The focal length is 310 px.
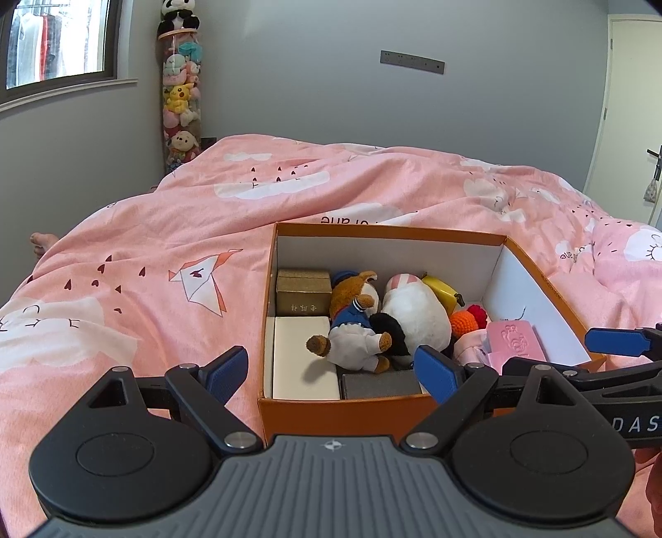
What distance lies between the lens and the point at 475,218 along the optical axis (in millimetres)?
515

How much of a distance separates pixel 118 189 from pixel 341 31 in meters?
1.626

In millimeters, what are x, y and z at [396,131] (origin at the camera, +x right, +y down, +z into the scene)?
(415, -948, 1833)

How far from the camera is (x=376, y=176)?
566 mm

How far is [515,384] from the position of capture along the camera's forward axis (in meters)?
0.084

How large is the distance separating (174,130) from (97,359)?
6.432 ft

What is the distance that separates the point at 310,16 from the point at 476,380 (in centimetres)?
213.8

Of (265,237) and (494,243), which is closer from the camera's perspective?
(494,243)

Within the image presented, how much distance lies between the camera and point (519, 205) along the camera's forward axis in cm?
75.5

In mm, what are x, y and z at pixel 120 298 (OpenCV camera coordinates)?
(-248, 25, 299)

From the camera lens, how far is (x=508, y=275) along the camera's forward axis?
350 millimetres

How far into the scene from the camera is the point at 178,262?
382 mm

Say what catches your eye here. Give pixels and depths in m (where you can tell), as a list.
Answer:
- pink bedcover [157, 289]: 0.336 m
- white plush [418, 323]: 0.281 m
- pink wallet [515, 341]: 0.268 m
- white flat box [304, 355]
- door [633, 123]
- orange box [343, 410]: 0.167 m

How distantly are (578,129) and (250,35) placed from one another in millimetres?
2485

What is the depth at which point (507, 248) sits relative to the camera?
348 millimetres

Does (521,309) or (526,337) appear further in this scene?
(521,309)

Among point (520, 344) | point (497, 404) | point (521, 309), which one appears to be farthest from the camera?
point (521, 309)

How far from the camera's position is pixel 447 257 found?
361mm
